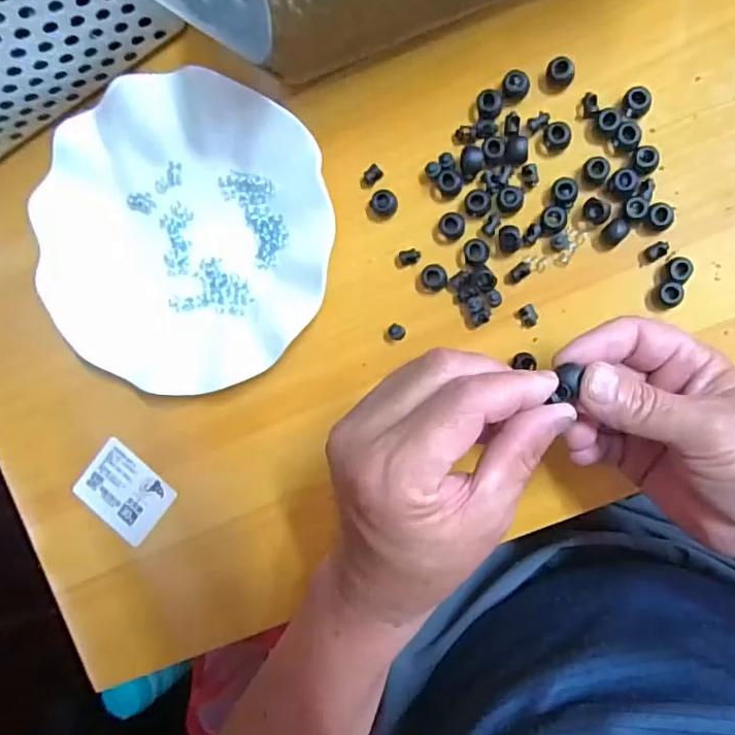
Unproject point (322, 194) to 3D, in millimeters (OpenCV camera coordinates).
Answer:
(-22, -97, 352)

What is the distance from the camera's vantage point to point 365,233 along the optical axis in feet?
1.202

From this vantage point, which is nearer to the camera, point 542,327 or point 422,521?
point 422,521

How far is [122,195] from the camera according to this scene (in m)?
0.402

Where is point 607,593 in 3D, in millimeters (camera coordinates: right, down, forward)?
(145, 136, 325)

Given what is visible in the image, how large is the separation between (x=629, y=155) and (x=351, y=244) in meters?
0.170

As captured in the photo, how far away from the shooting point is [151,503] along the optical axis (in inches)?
16.15

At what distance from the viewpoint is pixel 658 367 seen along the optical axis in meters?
0.258

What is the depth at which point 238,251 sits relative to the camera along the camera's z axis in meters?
0.385

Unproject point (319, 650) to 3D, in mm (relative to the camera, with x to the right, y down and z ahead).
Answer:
(-20, 130, 265)

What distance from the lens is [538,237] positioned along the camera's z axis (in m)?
0.334

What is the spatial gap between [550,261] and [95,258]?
0.279 meters

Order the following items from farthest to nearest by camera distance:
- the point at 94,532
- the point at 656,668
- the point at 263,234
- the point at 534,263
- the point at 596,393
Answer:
the point at 94,532
the point at 263,234
the point at 534,263
the point at 656,668
the point at 596,393

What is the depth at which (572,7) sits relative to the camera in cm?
33.3

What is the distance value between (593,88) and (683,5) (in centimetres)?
6.5

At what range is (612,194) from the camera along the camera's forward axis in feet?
1.049

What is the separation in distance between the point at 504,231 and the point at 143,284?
22.7 centimetres

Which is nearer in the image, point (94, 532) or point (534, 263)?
point (534, 263)

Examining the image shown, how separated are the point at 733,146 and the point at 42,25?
0.371m

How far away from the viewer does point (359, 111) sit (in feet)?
1.241

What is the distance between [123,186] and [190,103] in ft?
0.218

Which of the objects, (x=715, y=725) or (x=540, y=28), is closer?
(x=715, y=725)

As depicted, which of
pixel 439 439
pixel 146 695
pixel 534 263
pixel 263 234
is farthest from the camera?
pixel 146 695
